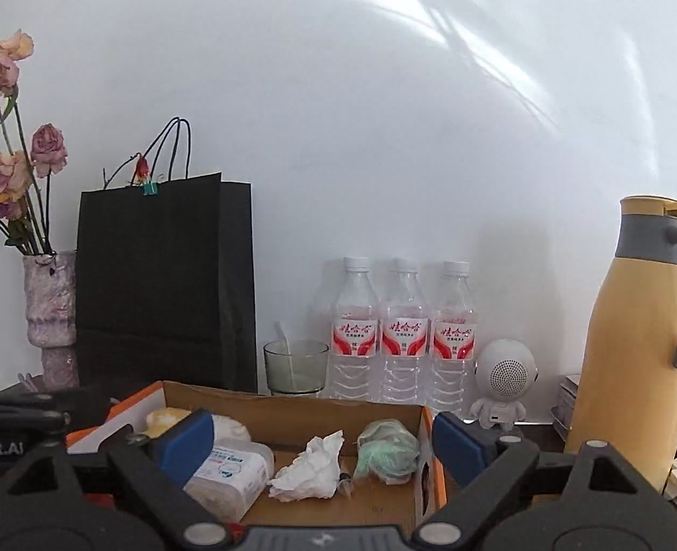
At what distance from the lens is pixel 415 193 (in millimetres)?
517

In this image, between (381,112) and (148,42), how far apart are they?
428mm

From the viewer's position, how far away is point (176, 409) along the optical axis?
0.403m

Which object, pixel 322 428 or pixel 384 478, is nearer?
pixel 384 478

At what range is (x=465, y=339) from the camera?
0.467 metres

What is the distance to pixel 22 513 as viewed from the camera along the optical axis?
4.4 centimetres

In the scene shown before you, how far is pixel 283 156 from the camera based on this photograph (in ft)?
1.767

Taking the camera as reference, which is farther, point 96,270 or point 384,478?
point 96,270

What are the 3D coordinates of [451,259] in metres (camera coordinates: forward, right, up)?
(0.516, 0.148, 0.023)

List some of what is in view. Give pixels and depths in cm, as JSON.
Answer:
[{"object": "small white speaker", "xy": [503, 378], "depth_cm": 44.7}]

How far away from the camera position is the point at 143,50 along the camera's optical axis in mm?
558

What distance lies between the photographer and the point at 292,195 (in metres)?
0.541

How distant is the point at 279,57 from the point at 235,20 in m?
0.116

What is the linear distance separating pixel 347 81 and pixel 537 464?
54.3 centimetres

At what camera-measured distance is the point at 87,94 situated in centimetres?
57.8

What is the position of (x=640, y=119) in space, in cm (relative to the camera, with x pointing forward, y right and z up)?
(45.3, 46.2, 25.6)

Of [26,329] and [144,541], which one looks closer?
[144,541]

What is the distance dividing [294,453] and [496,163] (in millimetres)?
447
